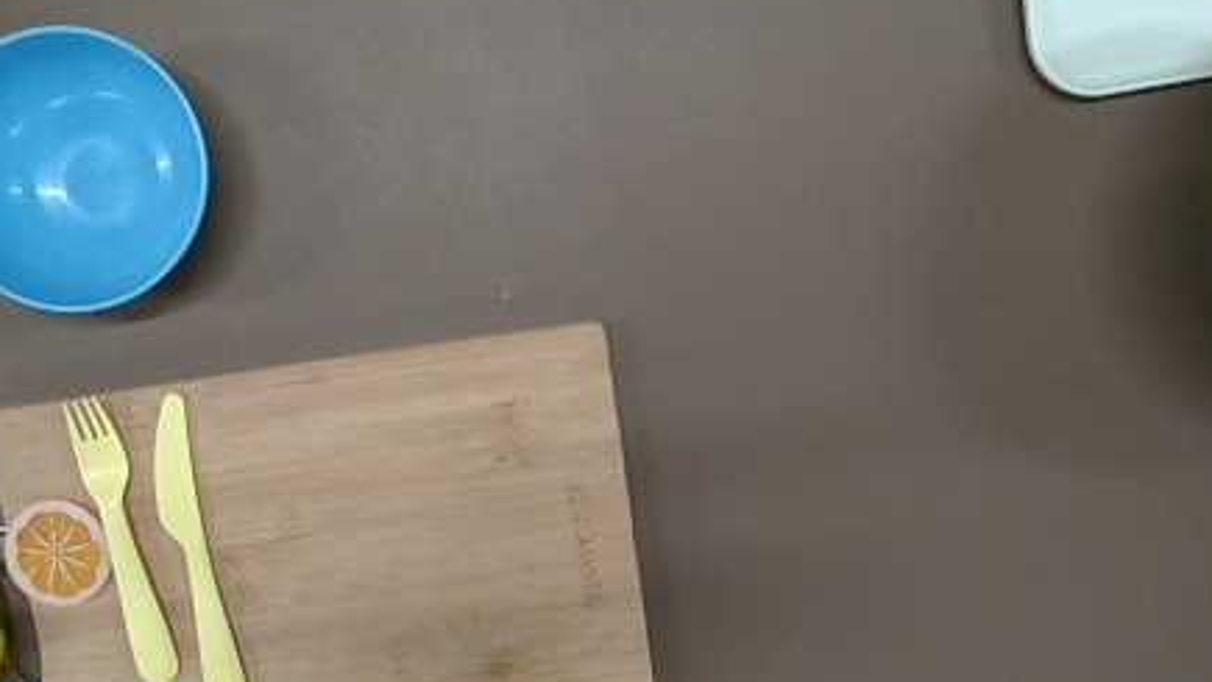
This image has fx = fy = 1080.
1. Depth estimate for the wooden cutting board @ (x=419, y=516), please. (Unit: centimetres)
about 56.9 cm
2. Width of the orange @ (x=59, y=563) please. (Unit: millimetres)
about 54 mm
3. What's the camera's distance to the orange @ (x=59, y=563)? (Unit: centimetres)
about 57.0 cm
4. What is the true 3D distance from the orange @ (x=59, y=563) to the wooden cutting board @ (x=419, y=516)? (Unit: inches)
about 7.6 in
